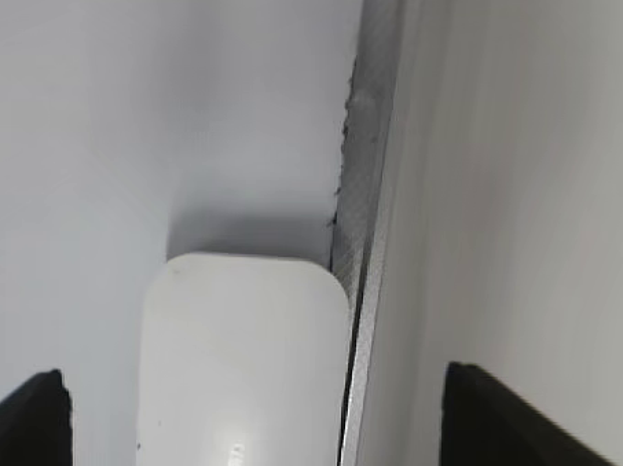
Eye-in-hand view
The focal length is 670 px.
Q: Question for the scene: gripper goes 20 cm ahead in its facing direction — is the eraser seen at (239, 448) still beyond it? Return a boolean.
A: false
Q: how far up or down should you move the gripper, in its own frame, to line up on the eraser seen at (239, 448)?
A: 8.6 cm down
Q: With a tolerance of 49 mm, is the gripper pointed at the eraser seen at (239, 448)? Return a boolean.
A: false
